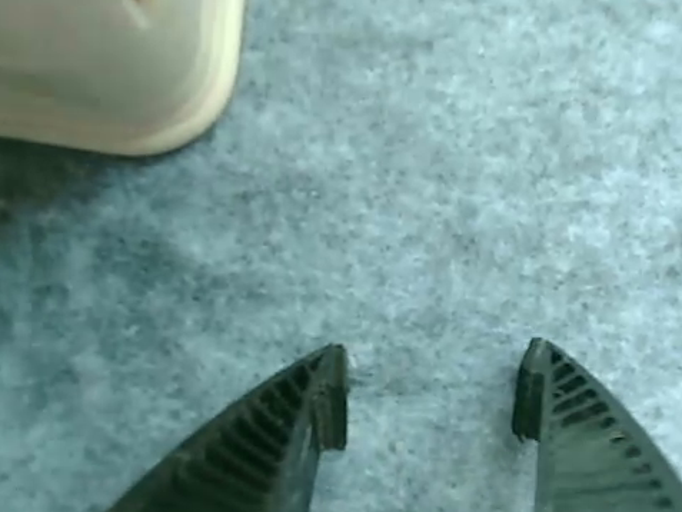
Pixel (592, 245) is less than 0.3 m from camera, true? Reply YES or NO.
YES
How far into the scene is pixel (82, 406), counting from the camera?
0.140 m
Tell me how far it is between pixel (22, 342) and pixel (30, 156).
0.039 m
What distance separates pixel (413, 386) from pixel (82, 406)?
0.069 m
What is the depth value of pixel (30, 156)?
0.141 m
